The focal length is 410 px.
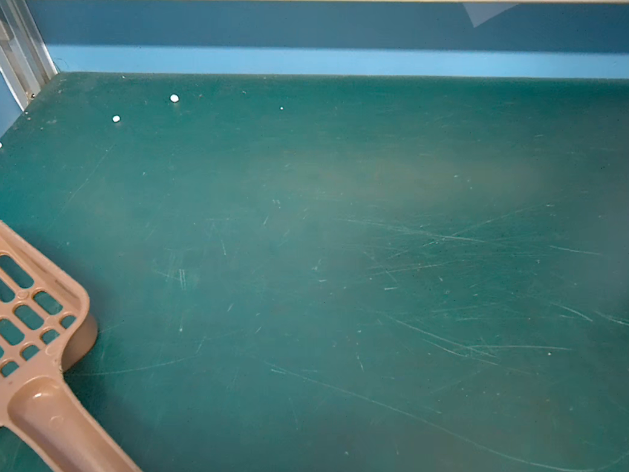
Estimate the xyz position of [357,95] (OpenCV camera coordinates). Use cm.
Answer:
(3.5, -10.7, 35.2)

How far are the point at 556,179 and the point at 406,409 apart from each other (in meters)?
0.191

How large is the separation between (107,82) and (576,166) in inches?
15.06

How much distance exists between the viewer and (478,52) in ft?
1.271

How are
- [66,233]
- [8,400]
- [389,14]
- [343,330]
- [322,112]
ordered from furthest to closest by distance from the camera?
1. [389,14]
2. [322,112]
3. [66,233]
4. [343,330]
5. [8,400]

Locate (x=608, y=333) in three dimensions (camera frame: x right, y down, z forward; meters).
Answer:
(0.145, 0.045, 0.198)

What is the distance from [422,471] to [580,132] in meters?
0.271

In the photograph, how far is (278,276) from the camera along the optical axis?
22.3cm

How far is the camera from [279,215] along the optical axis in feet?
0.841

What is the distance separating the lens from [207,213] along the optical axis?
0.258 m

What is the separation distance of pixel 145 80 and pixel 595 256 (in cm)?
36.9

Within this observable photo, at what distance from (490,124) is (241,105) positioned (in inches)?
7.75

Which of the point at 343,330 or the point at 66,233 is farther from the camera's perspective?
the point at 66,233

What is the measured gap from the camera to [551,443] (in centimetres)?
16.2

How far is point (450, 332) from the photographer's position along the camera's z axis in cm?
19.8

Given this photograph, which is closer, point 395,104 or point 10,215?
point 10,215

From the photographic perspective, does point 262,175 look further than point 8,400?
Yes

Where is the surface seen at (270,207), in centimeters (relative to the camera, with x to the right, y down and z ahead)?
(-2.8, -1.5, 26.1)

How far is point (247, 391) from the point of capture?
17.8 centimetres

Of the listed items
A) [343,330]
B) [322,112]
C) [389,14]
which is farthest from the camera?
[389,14]

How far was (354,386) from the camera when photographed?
0.590ft

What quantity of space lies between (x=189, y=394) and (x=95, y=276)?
3.61 inches

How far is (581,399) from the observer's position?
0.175m
